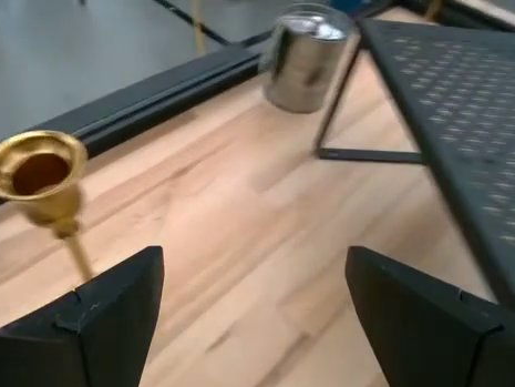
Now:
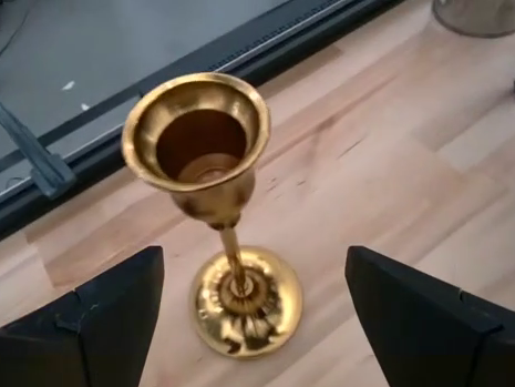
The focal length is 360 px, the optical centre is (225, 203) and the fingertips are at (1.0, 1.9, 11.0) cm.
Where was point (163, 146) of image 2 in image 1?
[17, 177]
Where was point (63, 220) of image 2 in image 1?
out of view
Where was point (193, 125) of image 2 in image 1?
[36, 163]
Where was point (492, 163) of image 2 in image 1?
[300, 202]
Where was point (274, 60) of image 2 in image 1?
[136, 121]
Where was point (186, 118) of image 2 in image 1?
[31, 158]
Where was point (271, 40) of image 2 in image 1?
[135, 105]
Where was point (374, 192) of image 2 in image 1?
[216, 225]
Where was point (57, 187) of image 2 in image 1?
out of view
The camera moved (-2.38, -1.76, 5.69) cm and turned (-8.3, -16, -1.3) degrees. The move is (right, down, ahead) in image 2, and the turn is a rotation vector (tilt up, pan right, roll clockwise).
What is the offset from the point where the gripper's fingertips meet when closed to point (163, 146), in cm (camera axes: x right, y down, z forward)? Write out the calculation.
In image 1: (17, 177)
Lens distortion: small, but there's too little parallax to triangulate reliably
Estimated depth ≈ 9.1 cm
Right of the camera = (x − centre x) × depth ÷ focal length = (163 − 225) × 9.1 ÷ 360 = -1.6 cm
Down from the camera = (y − centre y) × depth ÷ focal length = (146 − 203) × 9.1 ÷ 360 = -1.4 cm
Offset = (right, down, depth) − fingertips = (-1.6, -1.4, 9.1) − (1.0, 1.9, 11.0) = (-2.6, -3.3, -1.9) cm
Between the fingers? no
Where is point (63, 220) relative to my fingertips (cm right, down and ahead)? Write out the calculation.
In image 1: out of view, so can't triangulate
Estimated depth ≈ 25.7 cm
Right of the camera = (x − centre x) × depth ÷ focal length = (63 − 225) × 25.7 ÷ 360 = -11.6 cm
Down from the camera = (y − centre y) × depth ÷ focal length = (220 − 203) × 25.7 ÷ 360 = 1.2 cm
Offset = (right, down, depth) − fingertips = (-11.6, 1.2, 25.7) − (1.0, 1.9, 11.0) = (-12.6, -0.7, 14.7) cm
Between the fingers? no
